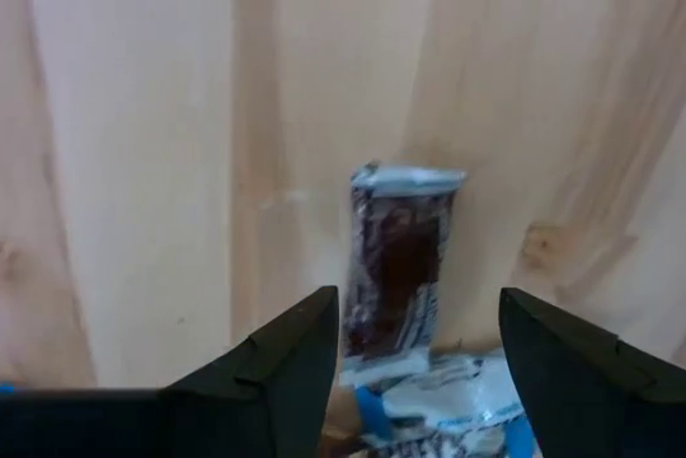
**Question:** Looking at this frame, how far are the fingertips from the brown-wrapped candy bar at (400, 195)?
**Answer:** Close to 0.030 metres.

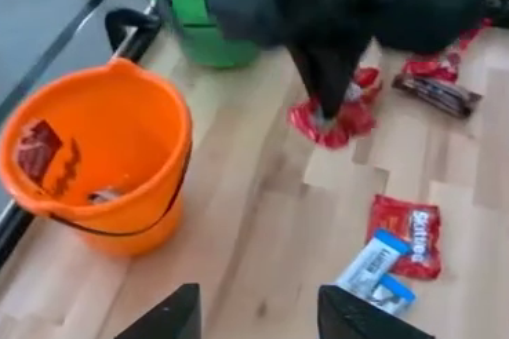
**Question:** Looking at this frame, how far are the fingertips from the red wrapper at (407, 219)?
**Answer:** Close to 0.386 metres.

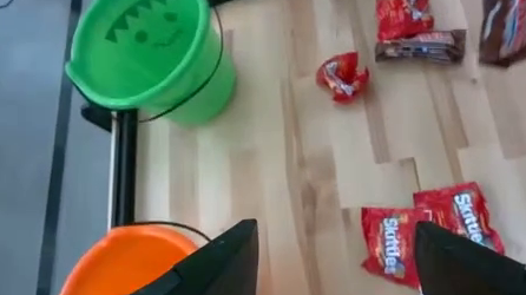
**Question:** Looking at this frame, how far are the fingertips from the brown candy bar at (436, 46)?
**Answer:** Close to 0.376 metres.

